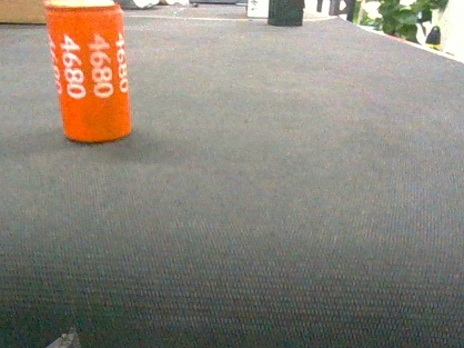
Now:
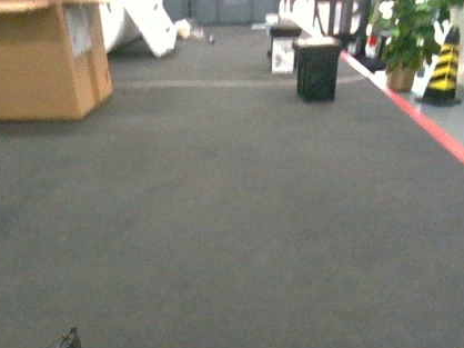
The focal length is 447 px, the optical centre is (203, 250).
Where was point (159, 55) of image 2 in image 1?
[141, 6]
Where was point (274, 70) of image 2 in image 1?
[250, 14]
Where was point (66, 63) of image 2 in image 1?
out of view
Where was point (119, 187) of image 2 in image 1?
hidden
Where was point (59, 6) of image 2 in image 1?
out of view
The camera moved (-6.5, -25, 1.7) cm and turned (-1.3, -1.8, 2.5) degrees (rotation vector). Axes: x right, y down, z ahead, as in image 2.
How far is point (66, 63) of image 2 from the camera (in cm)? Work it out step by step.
Match in image 1: out of view, so can't triangulate
Depth by eye ≈ 99.7 cm
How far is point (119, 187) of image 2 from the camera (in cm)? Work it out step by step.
Match in image 1: hidden, so can't triangulate
Depth by eye ≈ 73.4 cm
